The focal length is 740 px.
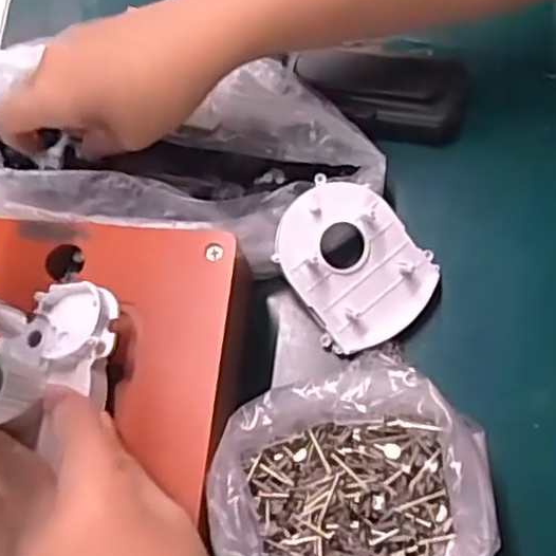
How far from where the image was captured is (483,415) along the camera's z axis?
0.365 metres

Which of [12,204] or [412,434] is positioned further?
[12,204]

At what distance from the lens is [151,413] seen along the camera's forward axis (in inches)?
12.58

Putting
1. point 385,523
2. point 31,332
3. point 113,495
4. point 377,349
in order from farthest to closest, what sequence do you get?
1. point 377,349
2. point 31,332
3. point 385,523
4. point 113,495

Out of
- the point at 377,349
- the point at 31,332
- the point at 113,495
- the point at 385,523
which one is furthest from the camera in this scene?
the point at 377,349

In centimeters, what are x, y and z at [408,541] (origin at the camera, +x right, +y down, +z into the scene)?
(5.1, 10.2, 28.4)

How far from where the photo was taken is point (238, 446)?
1.004 ft

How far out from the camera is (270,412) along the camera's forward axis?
0.991 ft

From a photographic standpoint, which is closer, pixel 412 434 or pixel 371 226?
pixel 412 434

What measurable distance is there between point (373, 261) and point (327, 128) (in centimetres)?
7.6

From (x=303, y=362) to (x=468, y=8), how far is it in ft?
0.649

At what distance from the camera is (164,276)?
1.097 ft

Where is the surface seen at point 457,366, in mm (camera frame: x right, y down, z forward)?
(93, 46, 376)

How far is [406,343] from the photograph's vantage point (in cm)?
38.3

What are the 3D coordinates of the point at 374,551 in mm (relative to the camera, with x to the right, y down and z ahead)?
(38, 105, 285)

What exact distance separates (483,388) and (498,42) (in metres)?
0.205

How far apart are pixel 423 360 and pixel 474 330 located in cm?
3.2

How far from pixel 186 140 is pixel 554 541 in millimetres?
279

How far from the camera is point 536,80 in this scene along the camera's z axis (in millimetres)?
419

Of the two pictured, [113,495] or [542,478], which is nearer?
[113,495]

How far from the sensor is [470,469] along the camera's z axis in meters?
0.277

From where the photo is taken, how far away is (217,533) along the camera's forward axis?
0.977 feet

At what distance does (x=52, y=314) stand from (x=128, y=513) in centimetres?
10.5
